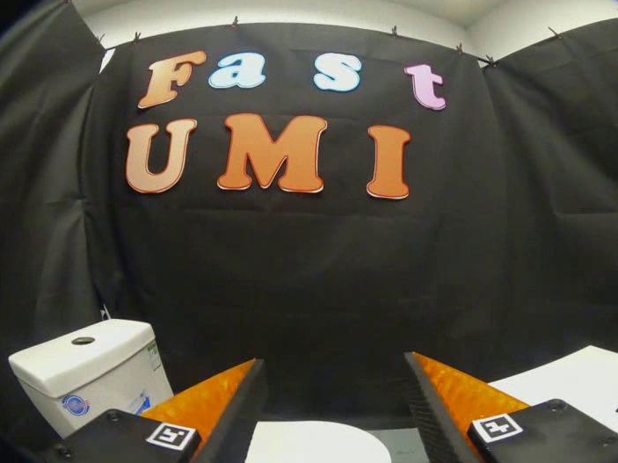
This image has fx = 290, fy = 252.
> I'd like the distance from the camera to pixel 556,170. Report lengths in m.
0.822 meters or so.
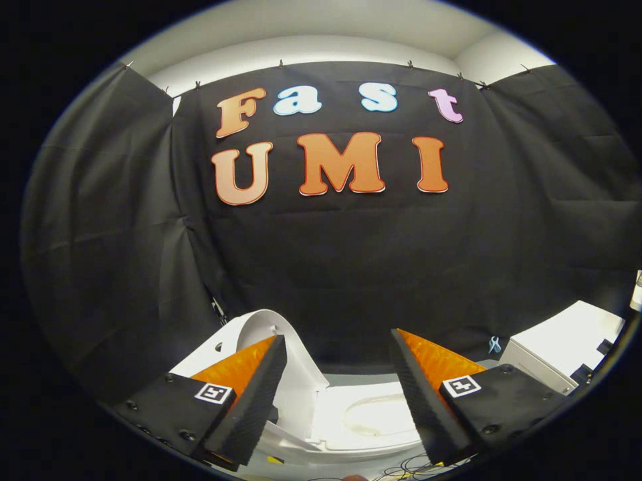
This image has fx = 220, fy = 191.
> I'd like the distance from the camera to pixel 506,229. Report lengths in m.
0.826 meters or so.
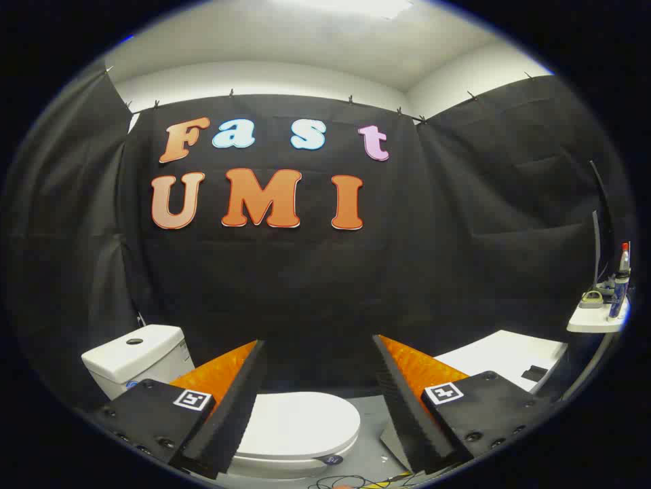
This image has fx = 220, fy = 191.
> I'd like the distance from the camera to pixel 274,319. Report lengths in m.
0.986 meters or so.
